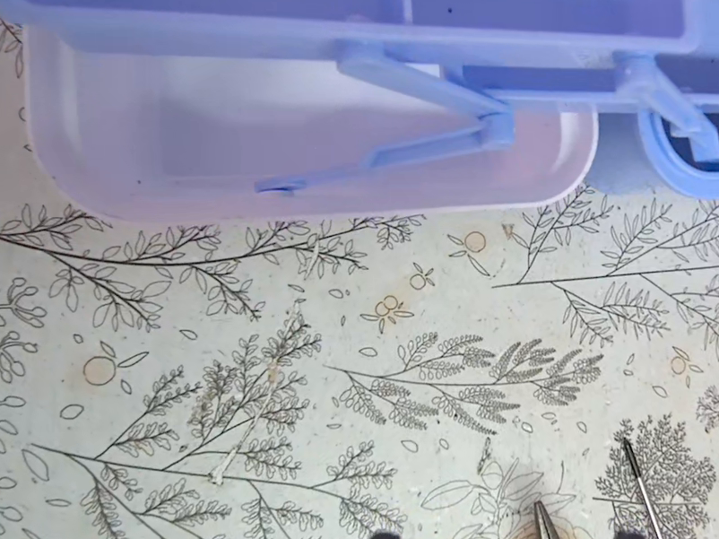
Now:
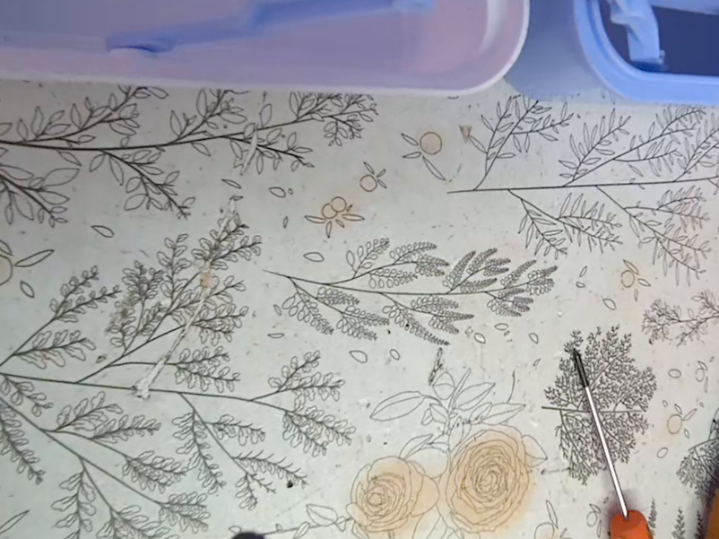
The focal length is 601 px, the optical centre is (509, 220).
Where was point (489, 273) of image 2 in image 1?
[535, 363]
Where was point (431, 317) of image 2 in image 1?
[478, 407]
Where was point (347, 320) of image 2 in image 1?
[399, 411]
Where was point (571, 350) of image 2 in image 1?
[621, 439]
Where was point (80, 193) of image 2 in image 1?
[171, 302]
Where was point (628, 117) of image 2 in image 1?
[670, 206]
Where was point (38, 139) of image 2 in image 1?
[140, 258]
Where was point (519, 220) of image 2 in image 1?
[563, 310]
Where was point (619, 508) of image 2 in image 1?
out of view
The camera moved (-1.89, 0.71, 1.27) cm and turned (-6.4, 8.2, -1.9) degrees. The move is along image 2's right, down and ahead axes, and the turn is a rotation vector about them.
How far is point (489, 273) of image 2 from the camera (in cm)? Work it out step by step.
In image 1: (535, 363)
Lens distortion: small, but non-square pixels can throw off triangulation
Depth by eye ≈ 24.0 cm
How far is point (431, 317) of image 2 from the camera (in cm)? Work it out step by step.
In image 1: (478, 407)
Lens distortion: small, but non-square pixels can throw off triangulation
Depth by eye ≈ 22.9 cm
